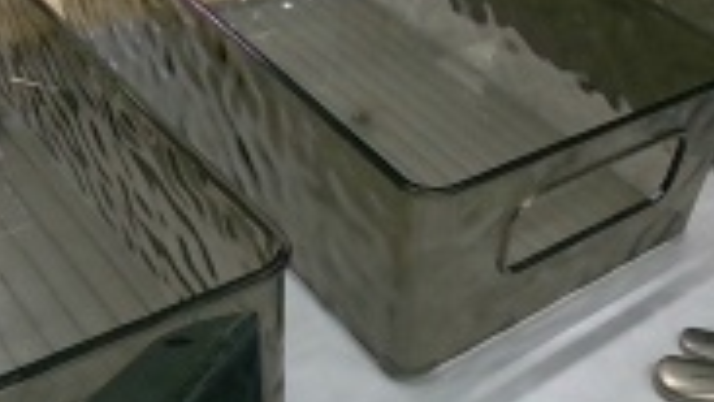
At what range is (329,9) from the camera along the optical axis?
0.463 meters

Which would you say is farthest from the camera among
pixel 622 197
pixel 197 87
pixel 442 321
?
pixel 622 197

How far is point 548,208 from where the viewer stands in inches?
13.25

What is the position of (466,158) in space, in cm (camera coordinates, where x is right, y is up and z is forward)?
(4.7, 1.8, 36.4)

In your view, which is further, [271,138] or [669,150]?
[669,150]

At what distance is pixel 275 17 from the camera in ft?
1.478

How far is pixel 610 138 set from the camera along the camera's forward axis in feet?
0.821

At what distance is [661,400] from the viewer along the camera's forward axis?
262mm

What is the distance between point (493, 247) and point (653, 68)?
12.6cm

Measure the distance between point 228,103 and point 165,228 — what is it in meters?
0.054

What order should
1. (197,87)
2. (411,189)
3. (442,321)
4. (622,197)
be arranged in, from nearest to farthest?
(411,189) → (442,321) → (197,87) → (622,197)

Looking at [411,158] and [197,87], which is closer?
[197,87]

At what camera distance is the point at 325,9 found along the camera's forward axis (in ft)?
1.516

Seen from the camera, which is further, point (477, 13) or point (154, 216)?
point (477, 13)

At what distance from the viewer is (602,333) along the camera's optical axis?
28.7cm

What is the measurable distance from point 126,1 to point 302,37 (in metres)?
0.110

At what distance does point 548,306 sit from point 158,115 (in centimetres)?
14.2

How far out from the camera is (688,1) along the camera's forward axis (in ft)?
1.153

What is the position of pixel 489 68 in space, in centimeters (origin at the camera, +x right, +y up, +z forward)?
(6.4, 6.3, 41.0)

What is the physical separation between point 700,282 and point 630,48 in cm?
9.7

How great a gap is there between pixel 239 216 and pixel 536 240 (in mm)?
141

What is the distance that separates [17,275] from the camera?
0.969 feet

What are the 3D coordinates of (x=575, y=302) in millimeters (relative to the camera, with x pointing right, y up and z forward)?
(79, -36, 297)
